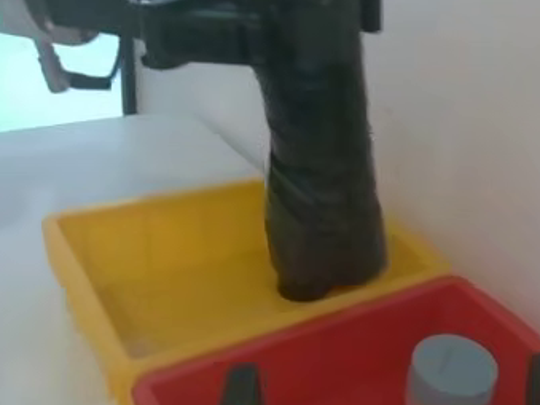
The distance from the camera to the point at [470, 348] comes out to 13.6 in.
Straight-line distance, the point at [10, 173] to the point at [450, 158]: 16.9 in.
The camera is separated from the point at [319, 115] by 10.0 in.
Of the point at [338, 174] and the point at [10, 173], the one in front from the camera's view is the point at [338, 174].
